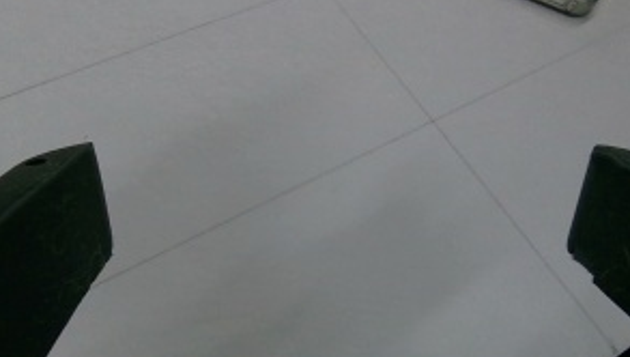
quick q: the spot at pixel (x=523, y=5) farther from cam than the spot at pixel (x=218, y=162)? yes
the depth at the spot at pixel (x=448, y=347)? Roughly is fine. around 16 centimeters
Is the spot at pixel (x=366, y=319) less than 30 centimeters out from the lens? yes
the depth at the spot at pixel (x=588, y=61)? Roughly is fine. around 22 centimeters
is the camera less than 9.6 centimeters away from the spot at pixel (x=24, y=69) no
